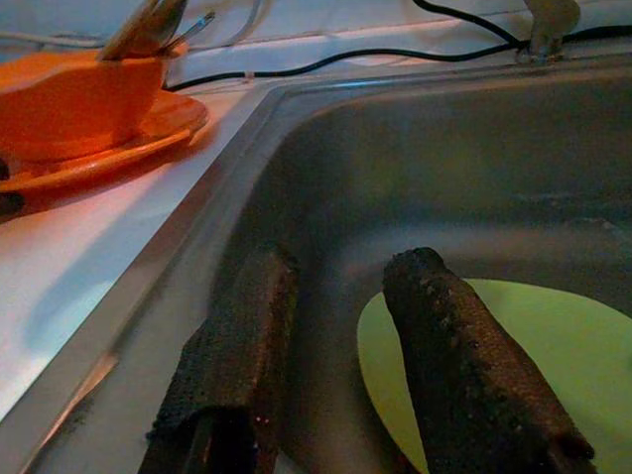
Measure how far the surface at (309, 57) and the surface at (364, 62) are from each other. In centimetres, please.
They're about 6.1 centimetres apart.

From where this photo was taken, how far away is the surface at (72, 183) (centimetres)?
The camera is 25.7 centimetres from the surface at (72, 183).

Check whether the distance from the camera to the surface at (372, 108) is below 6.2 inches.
no

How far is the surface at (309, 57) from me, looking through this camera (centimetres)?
Looks like 43.0 centimetres.

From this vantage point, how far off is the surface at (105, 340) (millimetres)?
Maybe 132 millimetres.

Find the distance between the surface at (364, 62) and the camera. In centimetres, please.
Looks like 42.2 centimetres.

